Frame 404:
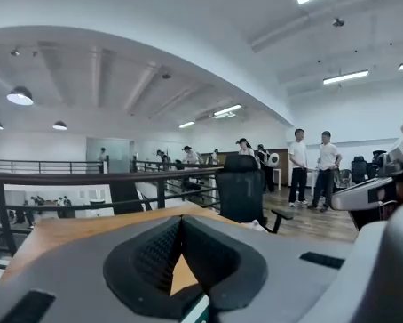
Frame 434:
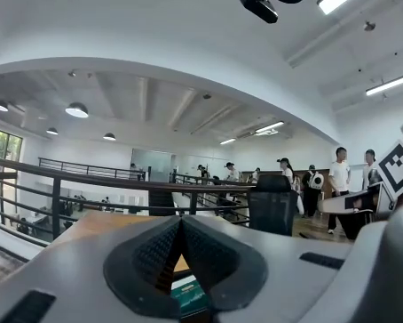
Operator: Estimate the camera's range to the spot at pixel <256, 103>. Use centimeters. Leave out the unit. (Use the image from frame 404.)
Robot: 242
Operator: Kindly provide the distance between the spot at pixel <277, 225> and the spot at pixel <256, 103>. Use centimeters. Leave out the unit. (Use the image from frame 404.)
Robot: 216
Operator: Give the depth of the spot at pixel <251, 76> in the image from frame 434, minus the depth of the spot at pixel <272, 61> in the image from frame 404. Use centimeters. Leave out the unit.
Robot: -114
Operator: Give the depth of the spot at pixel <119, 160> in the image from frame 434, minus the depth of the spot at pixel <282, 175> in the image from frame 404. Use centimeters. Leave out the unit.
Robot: 80
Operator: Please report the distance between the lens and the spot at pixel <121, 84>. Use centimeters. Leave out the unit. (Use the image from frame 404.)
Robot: 359
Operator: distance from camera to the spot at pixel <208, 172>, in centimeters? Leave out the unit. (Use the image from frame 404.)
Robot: 142
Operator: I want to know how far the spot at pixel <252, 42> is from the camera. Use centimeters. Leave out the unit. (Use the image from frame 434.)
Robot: 190
